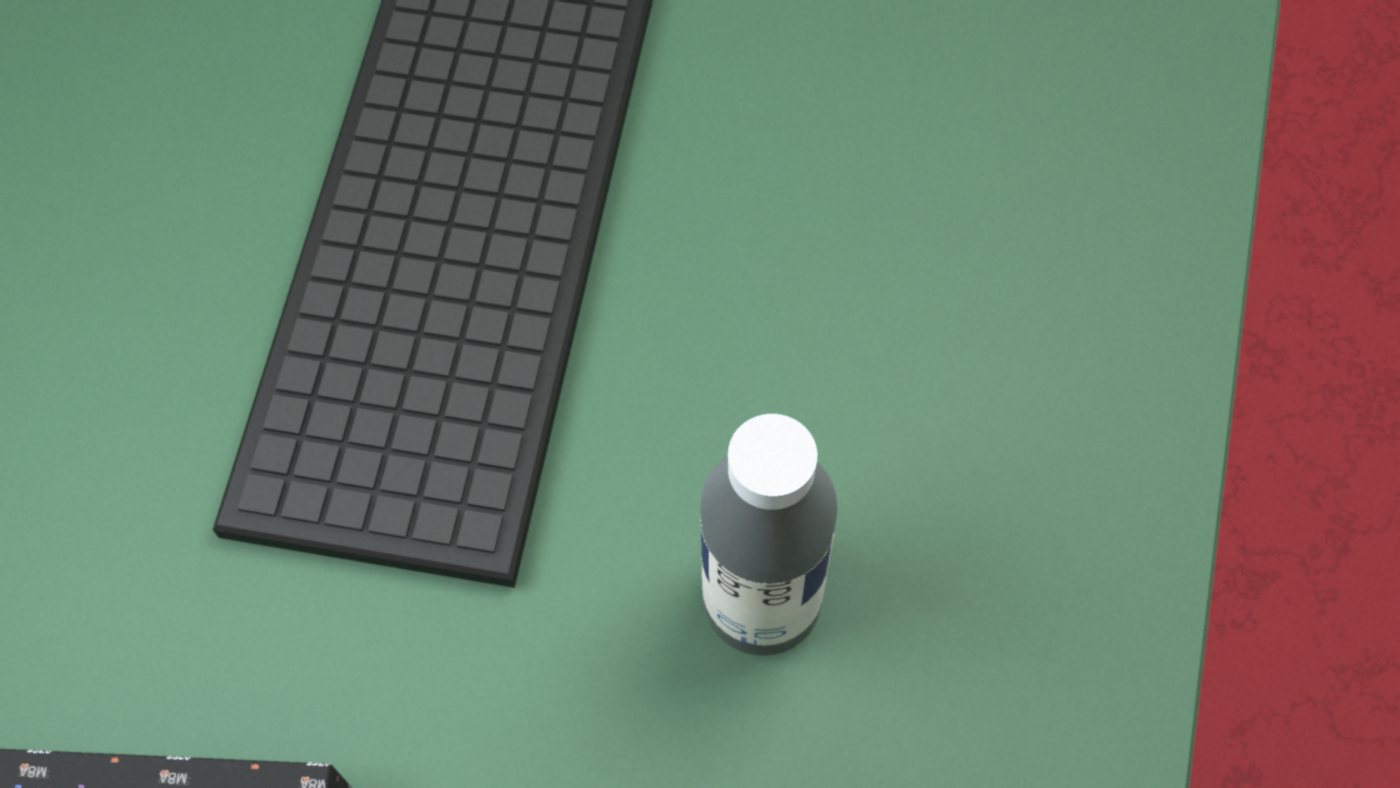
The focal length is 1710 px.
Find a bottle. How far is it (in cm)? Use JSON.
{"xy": [766, 537], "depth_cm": 59.9}
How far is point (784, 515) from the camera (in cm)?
59.2
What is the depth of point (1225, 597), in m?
1.68
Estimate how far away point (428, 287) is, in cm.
76.4
